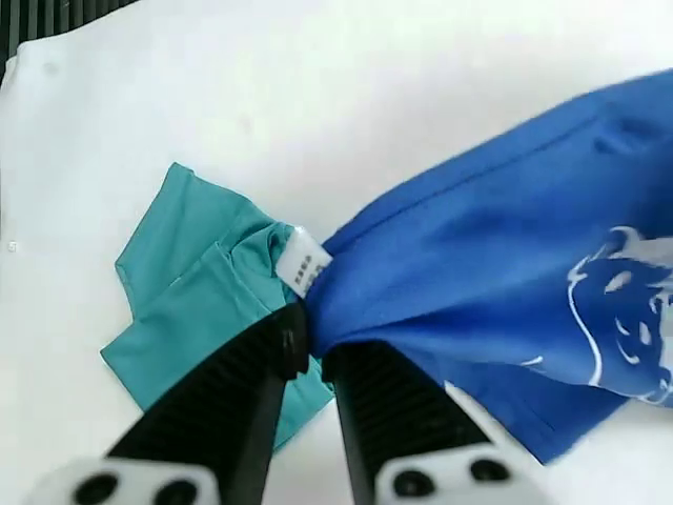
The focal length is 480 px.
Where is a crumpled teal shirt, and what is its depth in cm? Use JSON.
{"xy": [201, 305], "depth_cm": 36.5}
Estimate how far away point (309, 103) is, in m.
0.367
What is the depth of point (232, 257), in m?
0.360
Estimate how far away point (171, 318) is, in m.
0.371
